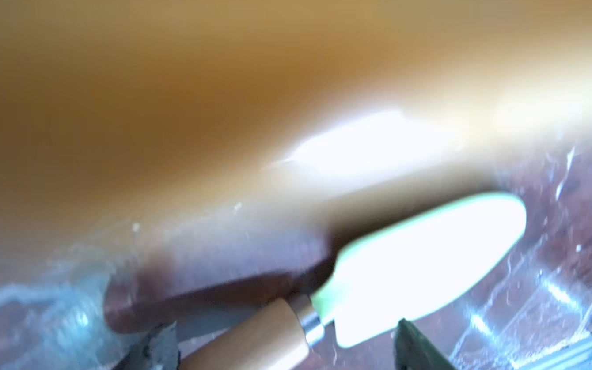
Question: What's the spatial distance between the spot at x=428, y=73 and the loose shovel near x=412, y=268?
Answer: Approximately 0.081 metres.

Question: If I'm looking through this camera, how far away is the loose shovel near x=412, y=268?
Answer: Approximately 0.137 metres.

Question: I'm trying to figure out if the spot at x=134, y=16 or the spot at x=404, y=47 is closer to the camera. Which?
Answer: The spot at x=134, y=16.

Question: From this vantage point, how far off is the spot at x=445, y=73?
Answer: Approximately 0.094 metres.

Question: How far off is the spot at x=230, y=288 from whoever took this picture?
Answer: Approximately 0.114 metres.

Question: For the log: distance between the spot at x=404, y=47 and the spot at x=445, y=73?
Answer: Approximately 0.019 metres.

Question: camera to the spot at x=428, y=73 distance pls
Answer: Approximately 0.092 metres.

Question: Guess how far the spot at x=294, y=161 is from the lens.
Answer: Approximately 0.093 metres.

